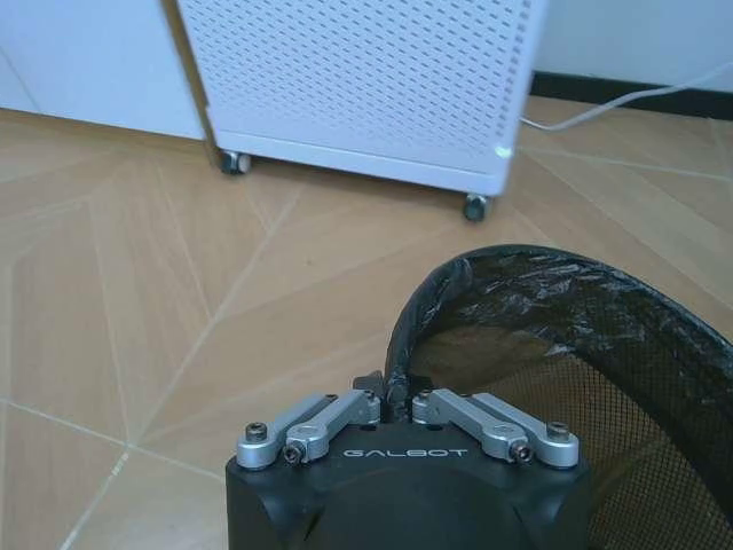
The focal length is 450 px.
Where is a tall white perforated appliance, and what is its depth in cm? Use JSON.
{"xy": [406, 91], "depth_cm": 67.6}
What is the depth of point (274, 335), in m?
0.664
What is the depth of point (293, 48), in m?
0.682
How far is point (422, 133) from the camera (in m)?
0.719
